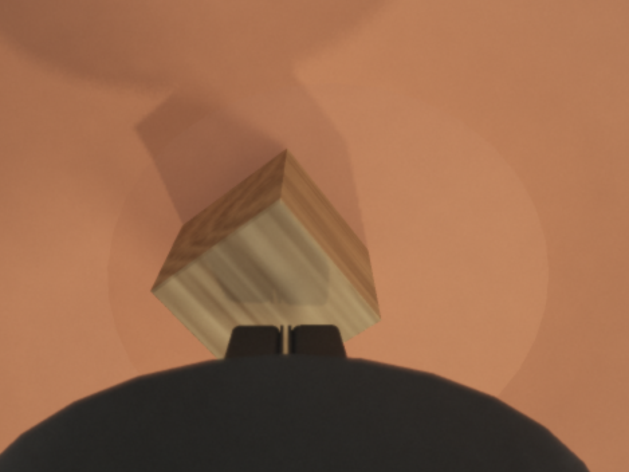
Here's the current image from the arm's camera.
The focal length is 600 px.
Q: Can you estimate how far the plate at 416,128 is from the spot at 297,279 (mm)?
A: 53 mm
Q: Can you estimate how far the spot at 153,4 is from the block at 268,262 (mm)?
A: 62 mm
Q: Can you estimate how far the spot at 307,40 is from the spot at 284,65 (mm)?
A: 8 mm
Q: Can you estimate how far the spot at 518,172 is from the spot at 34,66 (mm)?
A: 122 mm
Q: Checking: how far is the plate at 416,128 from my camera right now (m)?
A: 0.153 m
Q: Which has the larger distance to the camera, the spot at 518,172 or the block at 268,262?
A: The spot at 518,172
